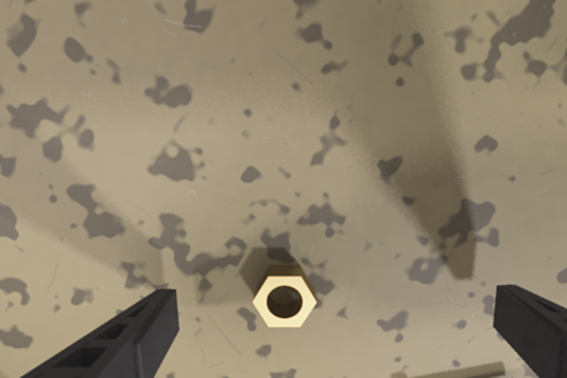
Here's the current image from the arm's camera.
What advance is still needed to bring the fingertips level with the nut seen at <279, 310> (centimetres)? 0.7 cm more.
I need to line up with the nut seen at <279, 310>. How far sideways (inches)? Approximately 0.6 in left.
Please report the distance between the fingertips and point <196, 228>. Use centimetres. The fingertips are 4.7 cm from point <196, 228>.
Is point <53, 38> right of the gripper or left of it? Left.
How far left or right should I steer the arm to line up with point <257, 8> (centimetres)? Close to 2.2 cm left.
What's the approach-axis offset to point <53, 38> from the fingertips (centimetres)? 0.9 cm from the fingertips.
